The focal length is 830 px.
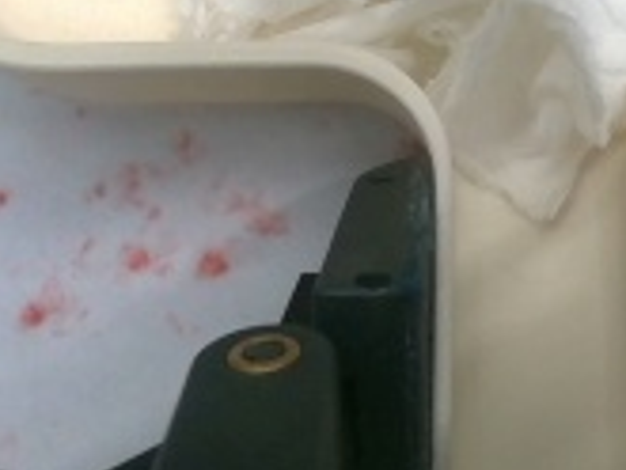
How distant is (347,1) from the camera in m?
0.101

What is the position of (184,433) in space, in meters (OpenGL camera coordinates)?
(-0.009, -0.015, -0.065)

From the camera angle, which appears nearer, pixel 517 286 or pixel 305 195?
pixel 517 286

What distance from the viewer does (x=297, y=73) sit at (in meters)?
0.094

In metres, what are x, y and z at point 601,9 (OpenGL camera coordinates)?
(0.031, 0.025, -0.086)

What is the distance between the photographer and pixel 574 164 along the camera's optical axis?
0.308ft

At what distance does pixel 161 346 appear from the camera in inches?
4.62

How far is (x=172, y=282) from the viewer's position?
11.9cm

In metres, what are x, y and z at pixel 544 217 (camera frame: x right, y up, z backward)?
(0.028, 0.002, -0.096)

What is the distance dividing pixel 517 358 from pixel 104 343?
0.186ft

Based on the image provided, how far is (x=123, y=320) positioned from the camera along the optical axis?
119mm

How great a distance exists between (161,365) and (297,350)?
0.155ft

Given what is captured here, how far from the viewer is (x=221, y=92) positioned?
10.6 centimetres

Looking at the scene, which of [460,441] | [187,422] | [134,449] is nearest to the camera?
[187,422]

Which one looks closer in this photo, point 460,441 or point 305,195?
point 460,441

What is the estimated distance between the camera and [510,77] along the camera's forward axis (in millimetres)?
93

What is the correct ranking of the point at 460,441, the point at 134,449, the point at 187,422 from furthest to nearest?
the point at 134,449
the point at 460,441
the point at 187,422

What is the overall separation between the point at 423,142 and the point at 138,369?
0.166 feet

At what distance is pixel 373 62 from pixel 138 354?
0.174 ft

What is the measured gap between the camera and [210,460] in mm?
62

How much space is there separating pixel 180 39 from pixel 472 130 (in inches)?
1.52

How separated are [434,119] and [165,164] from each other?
4.6cm

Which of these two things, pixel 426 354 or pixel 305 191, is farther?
pixel 305 191
